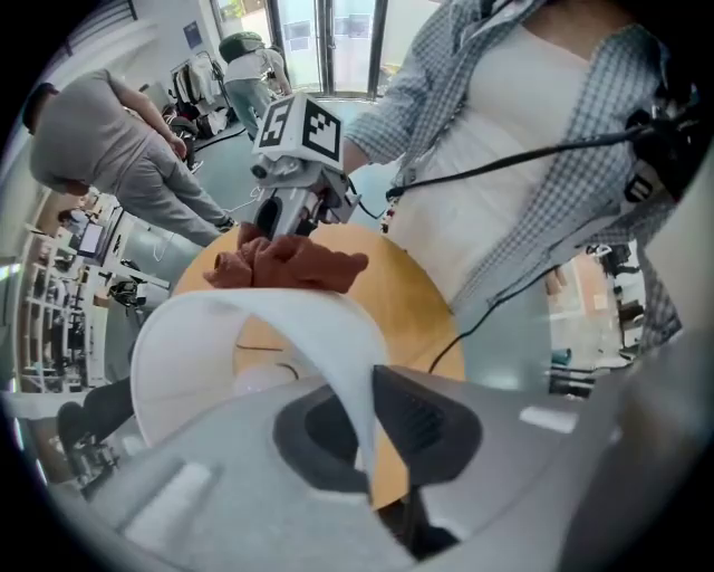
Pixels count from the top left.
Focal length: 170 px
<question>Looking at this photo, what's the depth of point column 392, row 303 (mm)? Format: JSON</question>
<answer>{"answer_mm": 436}</answer>
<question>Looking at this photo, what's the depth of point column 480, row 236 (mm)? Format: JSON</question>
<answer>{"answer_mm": 262}</answer>
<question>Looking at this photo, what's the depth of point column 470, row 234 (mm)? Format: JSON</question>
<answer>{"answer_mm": 278}</answer>
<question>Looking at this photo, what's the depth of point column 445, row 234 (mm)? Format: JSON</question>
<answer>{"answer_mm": 325}</answer>
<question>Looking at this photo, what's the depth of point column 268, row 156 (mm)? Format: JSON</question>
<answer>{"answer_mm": 140}</answer>
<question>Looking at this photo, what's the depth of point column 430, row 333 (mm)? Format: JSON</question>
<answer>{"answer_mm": 419}</answer>
